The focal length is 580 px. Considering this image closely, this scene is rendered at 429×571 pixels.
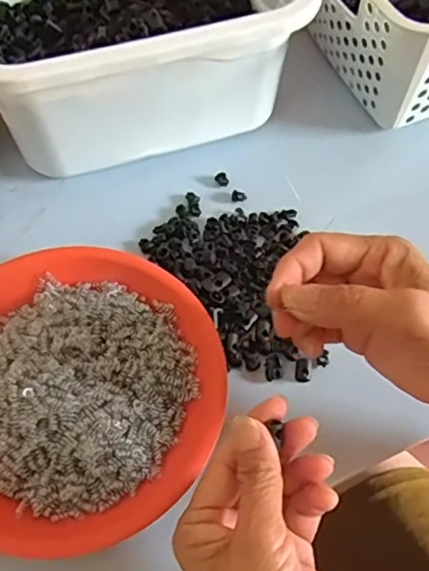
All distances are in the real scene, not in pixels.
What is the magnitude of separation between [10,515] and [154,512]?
0.271ft

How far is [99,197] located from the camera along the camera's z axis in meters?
0.454

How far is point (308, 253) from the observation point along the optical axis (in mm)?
305

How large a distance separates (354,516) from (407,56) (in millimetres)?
357

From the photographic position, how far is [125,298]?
388mm

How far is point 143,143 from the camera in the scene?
0.460 metres

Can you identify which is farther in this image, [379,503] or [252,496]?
[379,503]

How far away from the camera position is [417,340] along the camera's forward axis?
26.7 centimetres

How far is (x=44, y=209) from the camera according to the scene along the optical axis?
1.463ft

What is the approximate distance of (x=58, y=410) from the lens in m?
0.335

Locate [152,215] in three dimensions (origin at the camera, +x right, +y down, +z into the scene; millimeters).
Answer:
(-48, -54, 450)

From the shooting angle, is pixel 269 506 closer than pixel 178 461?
Yes

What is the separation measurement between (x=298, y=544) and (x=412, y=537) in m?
0.219

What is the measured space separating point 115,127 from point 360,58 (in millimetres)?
201

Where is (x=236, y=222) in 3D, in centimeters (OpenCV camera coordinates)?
(1.7, -4.7, 44.0)

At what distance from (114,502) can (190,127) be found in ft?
0.947

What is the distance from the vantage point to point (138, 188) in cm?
46.3

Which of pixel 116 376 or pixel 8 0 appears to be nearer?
pixel 116 376

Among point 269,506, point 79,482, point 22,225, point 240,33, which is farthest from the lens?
point 22,225

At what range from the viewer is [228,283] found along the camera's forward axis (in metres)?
0.415

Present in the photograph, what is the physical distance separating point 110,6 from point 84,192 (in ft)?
0.504

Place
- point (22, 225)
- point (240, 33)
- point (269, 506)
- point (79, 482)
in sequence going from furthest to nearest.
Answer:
point (22, 225) → point (240, 33) → point (79, 482) → point (269, 506)

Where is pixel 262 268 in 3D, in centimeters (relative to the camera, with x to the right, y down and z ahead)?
(3.5, -1.2, 42.0)
